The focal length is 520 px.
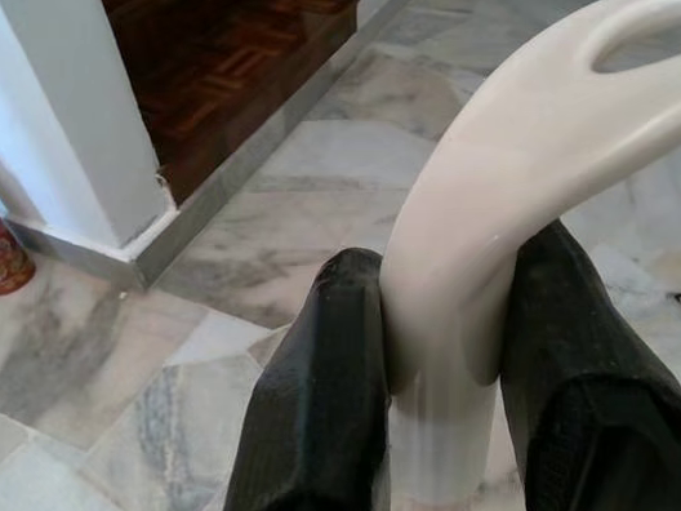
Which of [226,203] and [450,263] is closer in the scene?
[450,263]

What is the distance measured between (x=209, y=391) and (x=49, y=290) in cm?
40.7

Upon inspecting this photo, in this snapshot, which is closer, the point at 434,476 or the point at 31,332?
the point at 434,476

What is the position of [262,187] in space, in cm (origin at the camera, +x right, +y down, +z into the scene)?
(-17.7, -15.5, 120.1)

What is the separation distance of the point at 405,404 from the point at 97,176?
873mm

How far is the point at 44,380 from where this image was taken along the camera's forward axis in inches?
35.11

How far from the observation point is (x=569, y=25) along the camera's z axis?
69mm

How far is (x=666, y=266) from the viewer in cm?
100.7

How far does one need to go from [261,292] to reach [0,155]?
1.631 ft

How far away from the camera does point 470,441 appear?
10.4cm

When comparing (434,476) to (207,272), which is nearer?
(434,476)

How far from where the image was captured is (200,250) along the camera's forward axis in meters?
1.073

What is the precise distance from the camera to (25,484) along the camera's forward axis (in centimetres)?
78.3

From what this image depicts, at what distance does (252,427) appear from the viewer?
0.063 meters

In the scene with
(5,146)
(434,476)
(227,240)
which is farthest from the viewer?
(227,240)

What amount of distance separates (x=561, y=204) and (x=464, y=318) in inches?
0.80

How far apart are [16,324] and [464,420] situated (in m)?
1.073

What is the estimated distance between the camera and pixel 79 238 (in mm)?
979

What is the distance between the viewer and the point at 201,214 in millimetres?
1094

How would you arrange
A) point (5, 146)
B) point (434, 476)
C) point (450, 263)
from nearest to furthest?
point (450, 263), point (434, 476), point (5, 146)

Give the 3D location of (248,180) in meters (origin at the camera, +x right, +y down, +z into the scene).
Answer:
(-0.212, -0.175, 1.219)

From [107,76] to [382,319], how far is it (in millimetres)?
866

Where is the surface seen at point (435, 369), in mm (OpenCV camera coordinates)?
(15, 17, 79)
